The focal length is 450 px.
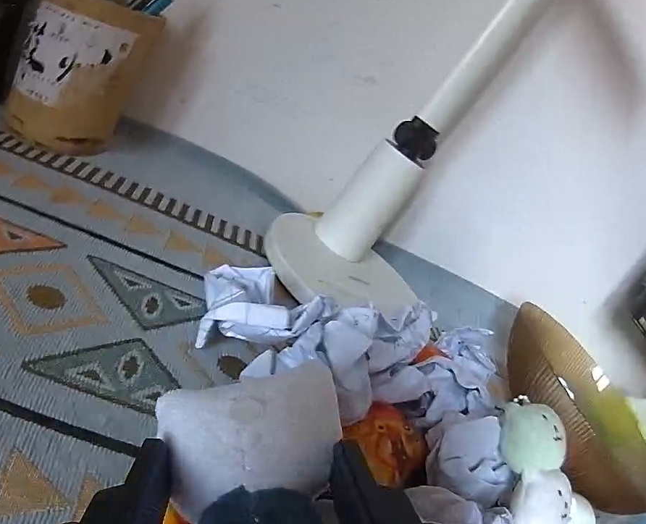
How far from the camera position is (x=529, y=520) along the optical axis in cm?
17.6

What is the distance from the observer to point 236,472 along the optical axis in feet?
0.32

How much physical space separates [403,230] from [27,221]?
361 millimetres

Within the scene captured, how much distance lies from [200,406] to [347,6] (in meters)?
0.36

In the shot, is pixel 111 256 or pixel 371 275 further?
pixel 371 275

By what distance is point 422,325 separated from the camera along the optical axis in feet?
0.85

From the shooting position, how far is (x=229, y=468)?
0.10 meters

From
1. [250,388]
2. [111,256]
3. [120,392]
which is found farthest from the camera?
[111,256]

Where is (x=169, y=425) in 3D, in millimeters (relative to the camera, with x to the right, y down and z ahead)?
(-39, 42, 104)

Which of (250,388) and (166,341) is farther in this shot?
(166,341)

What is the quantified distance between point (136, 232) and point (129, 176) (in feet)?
0.25

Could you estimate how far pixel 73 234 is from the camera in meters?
0.22

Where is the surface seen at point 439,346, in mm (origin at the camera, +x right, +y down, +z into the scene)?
(89, 61, 326)

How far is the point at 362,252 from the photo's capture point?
0.38 meters

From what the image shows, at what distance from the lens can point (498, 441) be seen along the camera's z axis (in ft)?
0.69

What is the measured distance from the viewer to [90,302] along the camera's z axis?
0.19 metres

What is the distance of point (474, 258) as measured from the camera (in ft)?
1.64

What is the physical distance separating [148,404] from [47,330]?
0.06 metres

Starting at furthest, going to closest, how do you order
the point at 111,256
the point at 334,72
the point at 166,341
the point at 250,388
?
the point at 334,72
the point at 111,256
the point at 166,341
the point at 250,388

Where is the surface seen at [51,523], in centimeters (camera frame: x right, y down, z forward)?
(-8.4, 8.0, 10.2)

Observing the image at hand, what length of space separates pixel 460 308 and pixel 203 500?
0.44 meters

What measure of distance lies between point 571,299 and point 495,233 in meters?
0.18

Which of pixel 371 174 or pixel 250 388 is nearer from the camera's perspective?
pixel 250 388
